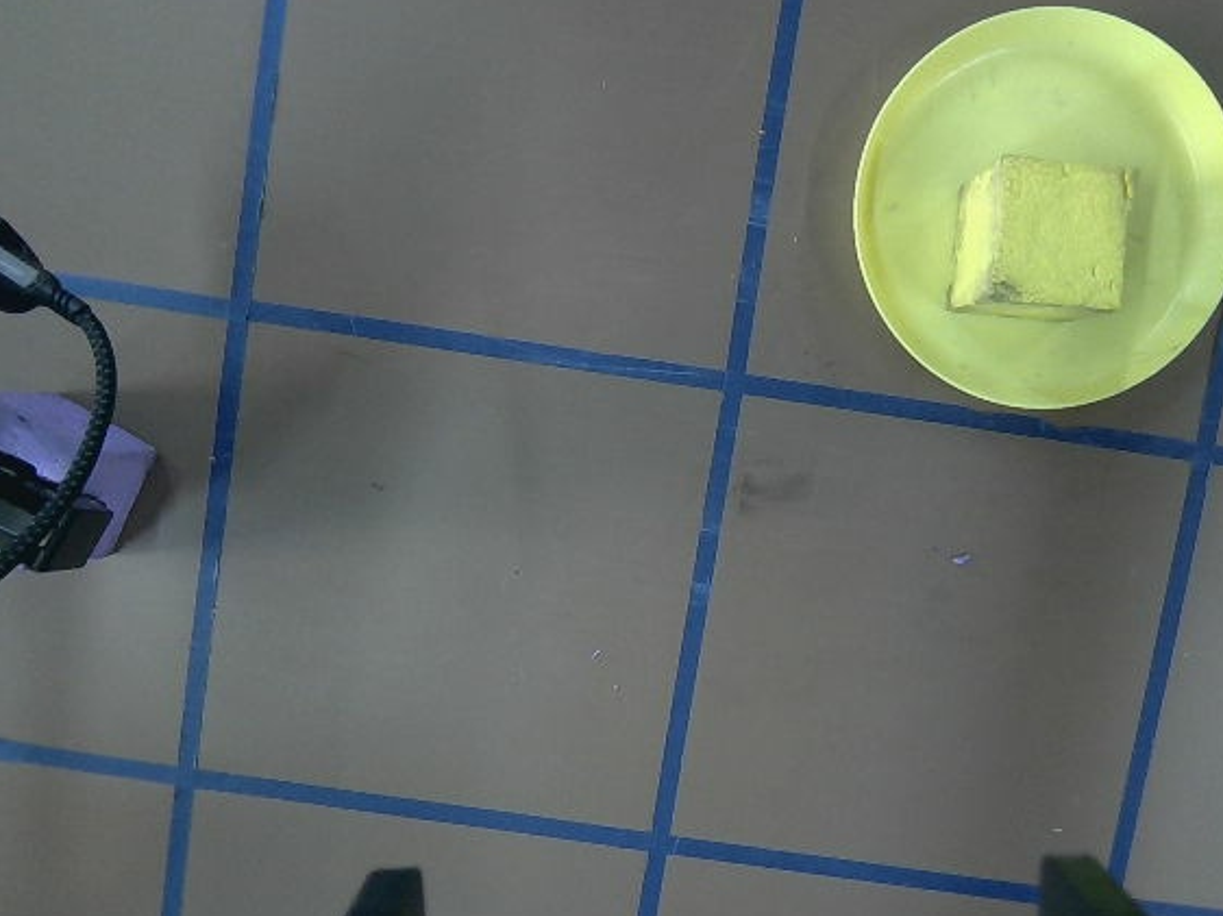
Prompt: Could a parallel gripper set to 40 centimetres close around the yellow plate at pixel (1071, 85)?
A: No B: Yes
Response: B: Yes

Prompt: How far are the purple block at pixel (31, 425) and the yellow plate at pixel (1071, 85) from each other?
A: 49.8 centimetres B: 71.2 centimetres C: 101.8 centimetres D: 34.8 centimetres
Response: A: 49.8 centimetres

